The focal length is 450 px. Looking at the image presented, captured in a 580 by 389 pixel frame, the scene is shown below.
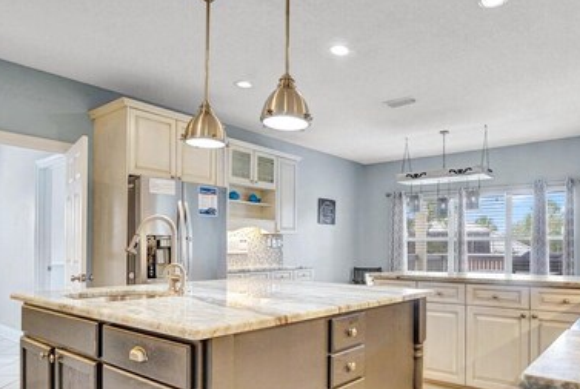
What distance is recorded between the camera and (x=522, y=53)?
3.28m

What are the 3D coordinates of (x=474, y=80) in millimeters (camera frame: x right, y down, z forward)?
(1619, -986, 3865)

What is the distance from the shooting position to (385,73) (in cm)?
382

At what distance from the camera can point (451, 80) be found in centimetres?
390

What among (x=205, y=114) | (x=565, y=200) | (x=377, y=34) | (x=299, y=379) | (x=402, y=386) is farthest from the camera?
(x=565, y=200)

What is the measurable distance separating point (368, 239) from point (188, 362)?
20.8 feet

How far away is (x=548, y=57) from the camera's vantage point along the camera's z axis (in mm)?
3322

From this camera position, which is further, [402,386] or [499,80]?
[499,80]

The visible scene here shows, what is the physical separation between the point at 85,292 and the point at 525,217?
559 cm

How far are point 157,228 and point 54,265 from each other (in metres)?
2.08

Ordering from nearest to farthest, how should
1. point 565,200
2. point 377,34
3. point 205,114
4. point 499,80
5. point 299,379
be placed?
1. point 299,379
2. point 205,114
3. point 377,34
4. point 499,80
5. point 565,200

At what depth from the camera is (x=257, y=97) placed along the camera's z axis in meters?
4.65

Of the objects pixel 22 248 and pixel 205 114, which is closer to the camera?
pixel 205 114

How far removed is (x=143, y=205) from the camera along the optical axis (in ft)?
13.1

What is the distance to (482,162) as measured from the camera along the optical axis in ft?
21.0

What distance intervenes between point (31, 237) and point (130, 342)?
4682 mm

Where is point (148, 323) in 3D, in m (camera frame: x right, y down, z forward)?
(-0.44, 0.42, 1.48)

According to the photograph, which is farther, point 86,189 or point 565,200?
point 565,200

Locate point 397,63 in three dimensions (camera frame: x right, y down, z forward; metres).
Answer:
(0.87, -1.03, 3.62)

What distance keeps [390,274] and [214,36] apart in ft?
7.10

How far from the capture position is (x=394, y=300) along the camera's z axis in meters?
1.97

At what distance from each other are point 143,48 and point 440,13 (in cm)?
214

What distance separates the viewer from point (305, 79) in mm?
4050
